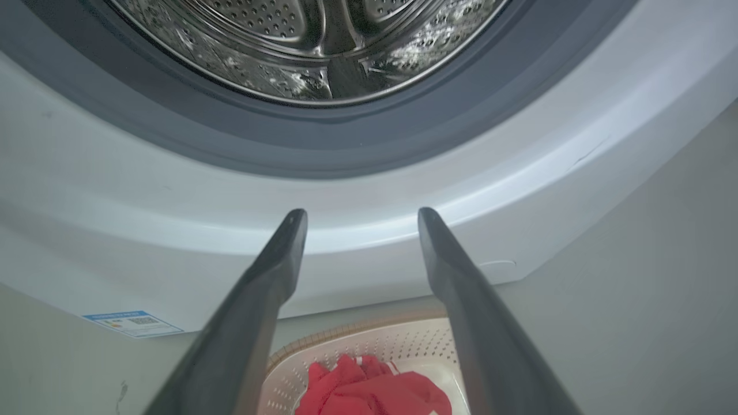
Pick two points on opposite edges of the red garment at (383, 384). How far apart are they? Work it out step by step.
Physical size ~ 15.2 cm
Opposite edges: (308, 384), (434, 384)
Size in the image = 434 - 308 = 126 px
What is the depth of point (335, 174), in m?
0.224
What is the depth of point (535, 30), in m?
0.178
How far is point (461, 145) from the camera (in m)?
0.222
